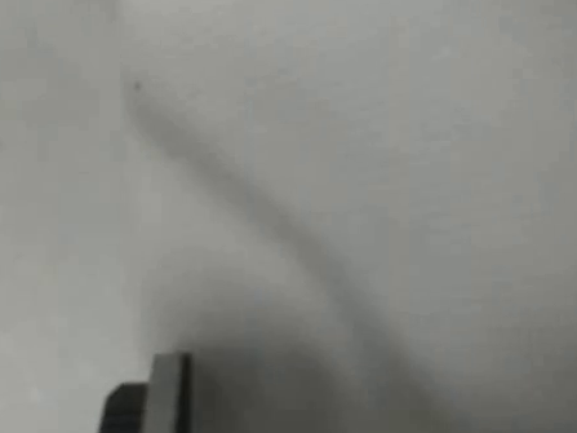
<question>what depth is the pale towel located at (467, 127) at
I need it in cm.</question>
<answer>14.0 cm from the camera.</answer>
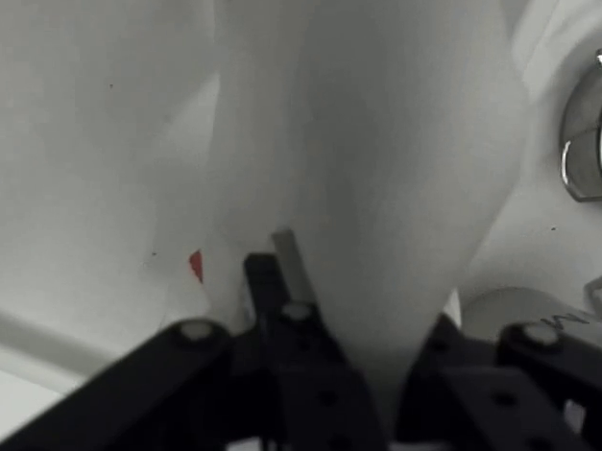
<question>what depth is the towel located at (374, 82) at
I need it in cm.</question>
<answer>13.9 cm from the camera.</answer>
